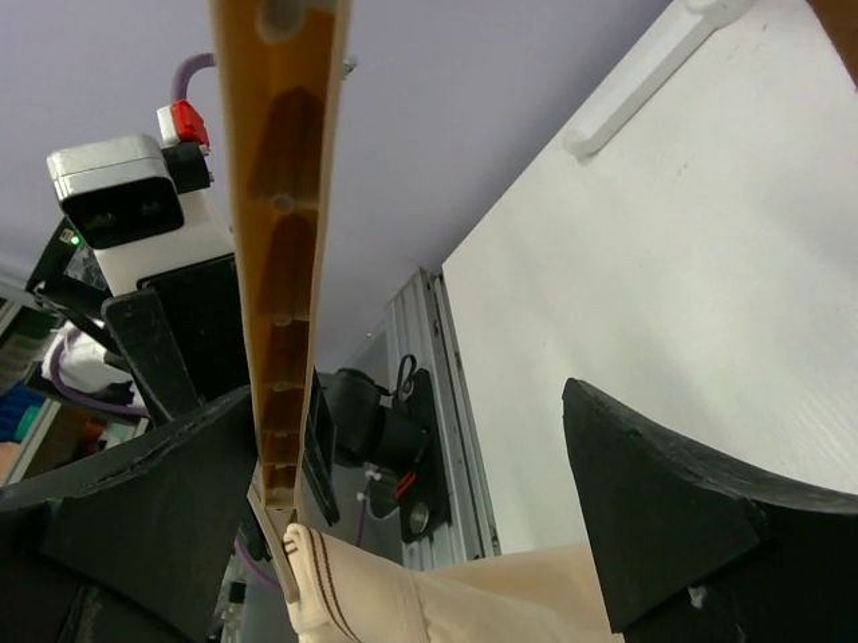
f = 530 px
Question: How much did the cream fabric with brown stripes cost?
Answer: Can't tell from the photo

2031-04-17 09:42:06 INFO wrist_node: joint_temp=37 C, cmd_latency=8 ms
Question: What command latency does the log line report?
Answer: The log line reports a command latency of 8 ms.

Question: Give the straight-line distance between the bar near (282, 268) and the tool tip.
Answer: 7 centimetres

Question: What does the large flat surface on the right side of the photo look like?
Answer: It is a plain white, tabletop-like surface with a few small marks.

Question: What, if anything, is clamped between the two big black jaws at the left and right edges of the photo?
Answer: Nothing; they are wide apart

